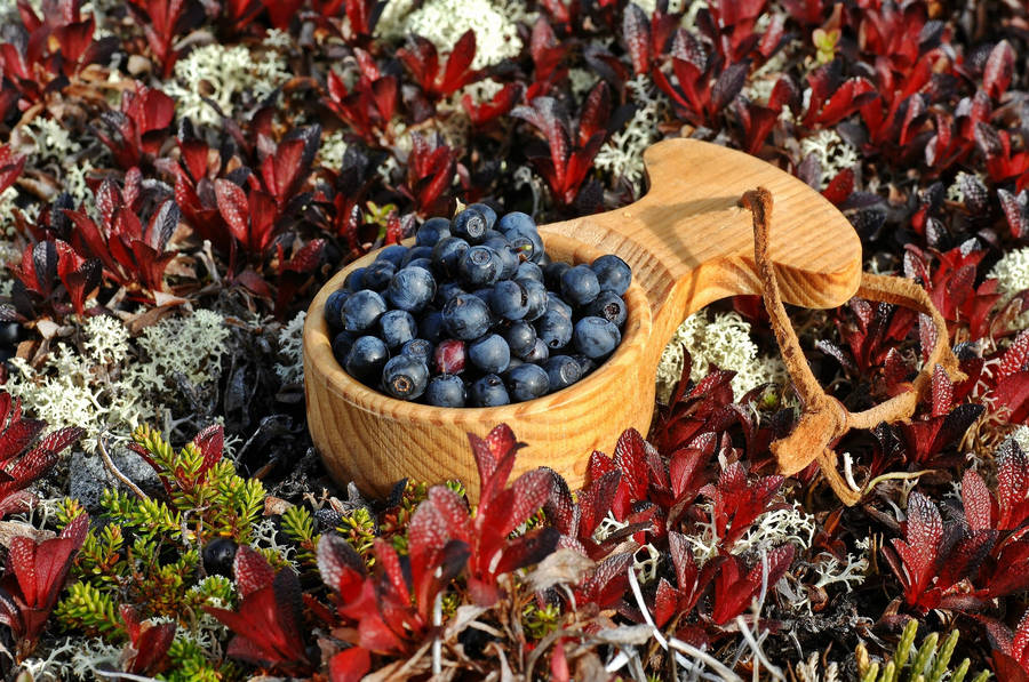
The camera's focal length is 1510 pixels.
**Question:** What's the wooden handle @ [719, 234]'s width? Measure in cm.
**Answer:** 5.7 centimeters

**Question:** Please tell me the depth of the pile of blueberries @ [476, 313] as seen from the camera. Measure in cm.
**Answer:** 34.7 centimeters

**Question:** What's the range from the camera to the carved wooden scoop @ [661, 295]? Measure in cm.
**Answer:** 38.4 centimeters

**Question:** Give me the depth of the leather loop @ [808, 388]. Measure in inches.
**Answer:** 14.3 inches

